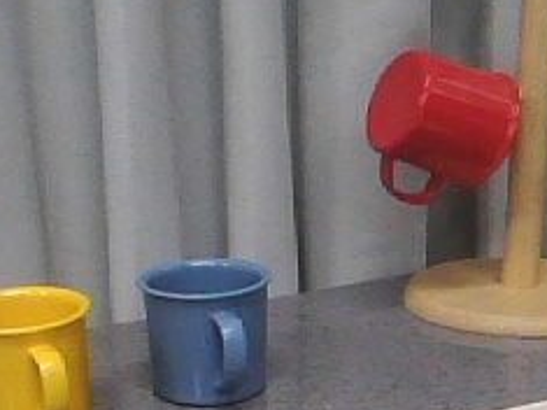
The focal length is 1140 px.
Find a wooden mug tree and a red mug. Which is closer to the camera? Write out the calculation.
Wooden mug tree: pixel (527, 297), depth ≈ 77.1 cm
Red mug: pixel (445, 117), depth ≈ 69.0 cm
Comparison: 69.0 < 77.1
Answer: red mug
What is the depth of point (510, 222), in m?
0.776
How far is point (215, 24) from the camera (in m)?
0.778
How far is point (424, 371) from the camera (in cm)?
68.4
